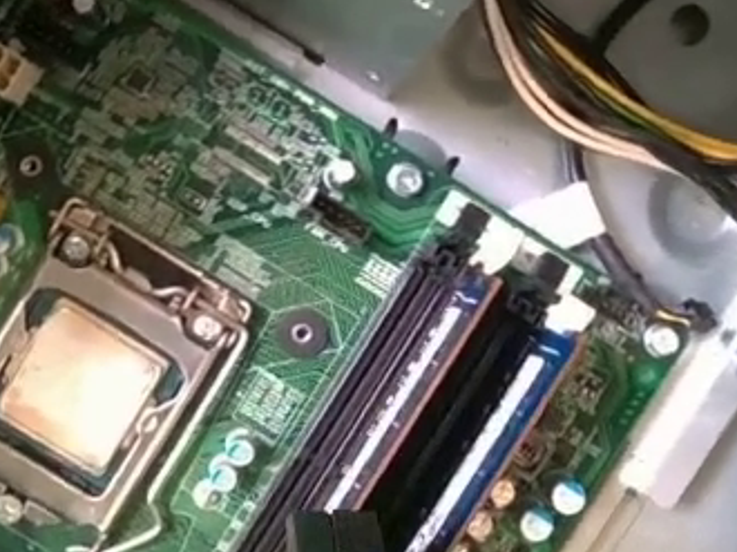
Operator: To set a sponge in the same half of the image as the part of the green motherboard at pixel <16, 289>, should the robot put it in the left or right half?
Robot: left
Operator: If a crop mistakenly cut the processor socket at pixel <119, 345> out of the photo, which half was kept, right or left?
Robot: right
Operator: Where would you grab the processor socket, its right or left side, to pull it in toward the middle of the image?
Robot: right
